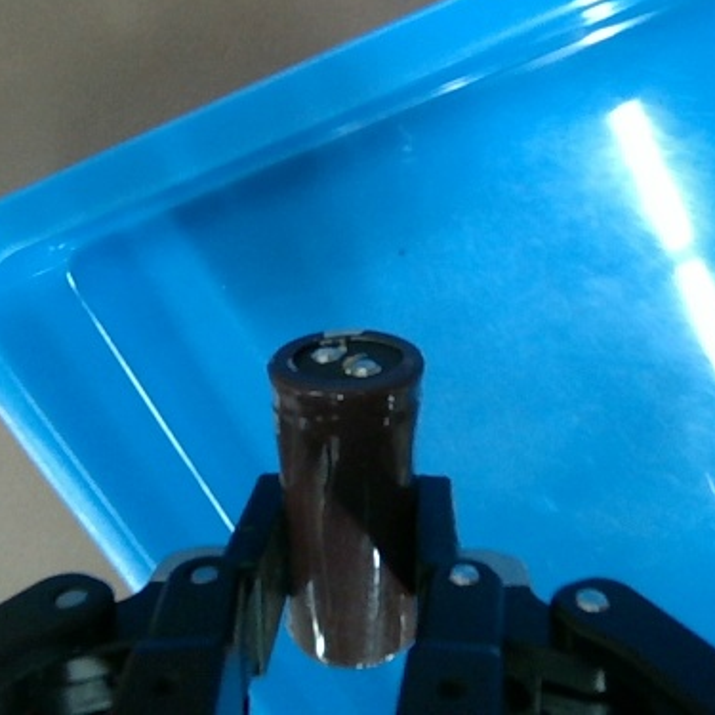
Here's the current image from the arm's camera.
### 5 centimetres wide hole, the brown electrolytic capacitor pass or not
yes

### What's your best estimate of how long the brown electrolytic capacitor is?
6.4 centimetres

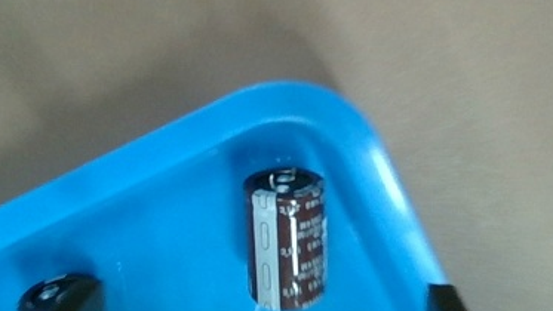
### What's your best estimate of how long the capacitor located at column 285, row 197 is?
5.2 centimetres

